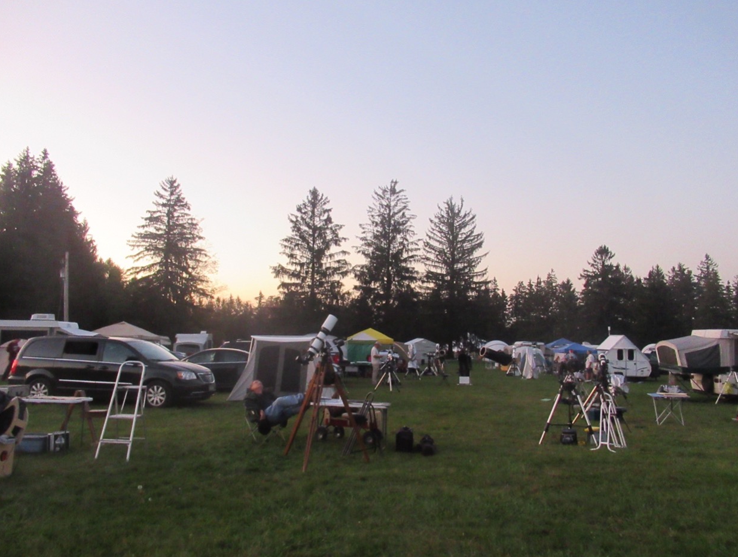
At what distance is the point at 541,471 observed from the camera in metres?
7.60

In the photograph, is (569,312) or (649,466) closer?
(649,466)

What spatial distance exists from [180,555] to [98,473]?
3154 mm

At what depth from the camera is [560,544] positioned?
489 cm

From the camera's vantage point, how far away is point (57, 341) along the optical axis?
46.4 ft

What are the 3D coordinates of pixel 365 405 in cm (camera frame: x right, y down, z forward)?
(-6, 189, 900)

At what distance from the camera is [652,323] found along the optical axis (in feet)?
204

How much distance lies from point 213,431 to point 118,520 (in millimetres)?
5257

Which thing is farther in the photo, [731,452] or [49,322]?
[49,322]

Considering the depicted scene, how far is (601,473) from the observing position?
7.49 meters

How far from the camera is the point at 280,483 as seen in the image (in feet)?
22.3

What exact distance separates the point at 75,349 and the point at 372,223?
40.4 meters

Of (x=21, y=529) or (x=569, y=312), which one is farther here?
(x=569, y=312)

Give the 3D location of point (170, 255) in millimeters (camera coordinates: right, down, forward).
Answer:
(-15693, -1828, 47969)

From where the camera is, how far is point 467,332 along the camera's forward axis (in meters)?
56.0

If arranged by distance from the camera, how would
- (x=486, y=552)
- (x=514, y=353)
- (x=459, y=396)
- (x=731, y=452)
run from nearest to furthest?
(x=486, y=552) → (x=731, y=452) → (x=459, y=396) → (x=514, y=353)

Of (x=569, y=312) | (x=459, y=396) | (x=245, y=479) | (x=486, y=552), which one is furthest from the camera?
(x=569, y=312)

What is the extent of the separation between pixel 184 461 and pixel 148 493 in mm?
1625

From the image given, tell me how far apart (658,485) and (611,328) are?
6359 centimetres

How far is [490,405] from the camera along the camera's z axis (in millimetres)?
15858

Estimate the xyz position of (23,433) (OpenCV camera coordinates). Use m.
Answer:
(-4.34, 1.95, 7.56)

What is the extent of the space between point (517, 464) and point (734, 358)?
13.4m

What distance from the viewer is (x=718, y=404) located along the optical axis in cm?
1707
